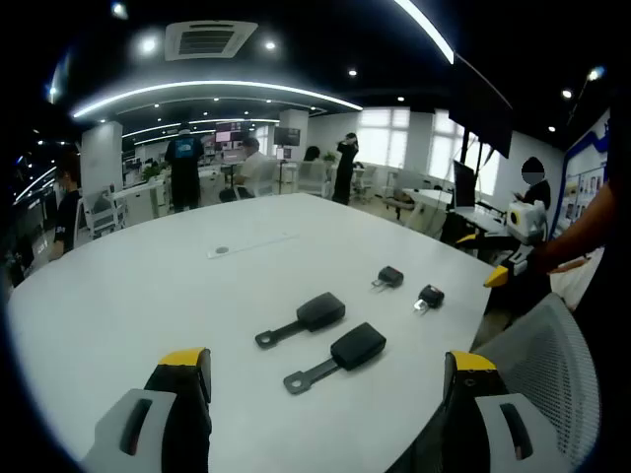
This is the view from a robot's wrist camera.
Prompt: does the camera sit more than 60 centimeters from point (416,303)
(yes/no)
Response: No

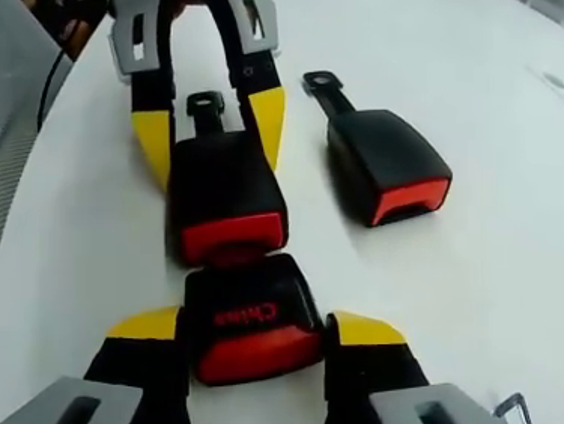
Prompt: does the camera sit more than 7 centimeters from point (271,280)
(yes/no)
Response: Yes

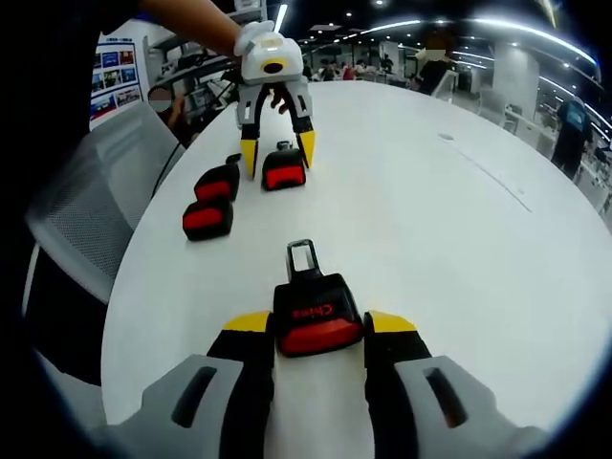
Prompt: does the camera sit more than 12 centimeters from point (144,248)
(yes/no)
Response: Yes

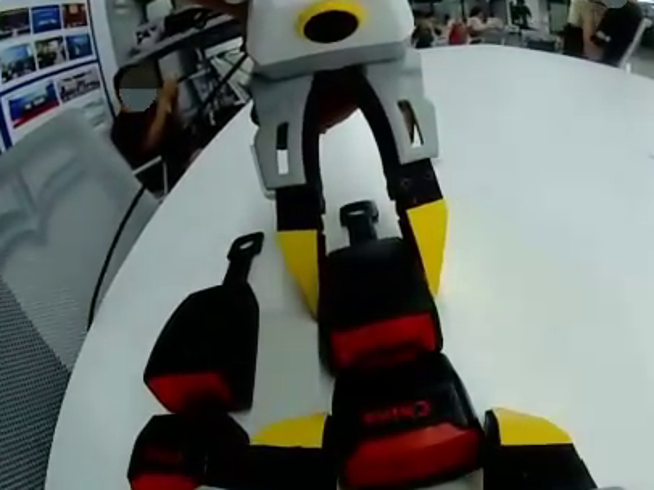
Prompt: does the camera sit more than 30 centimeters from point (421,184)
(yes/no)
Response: No

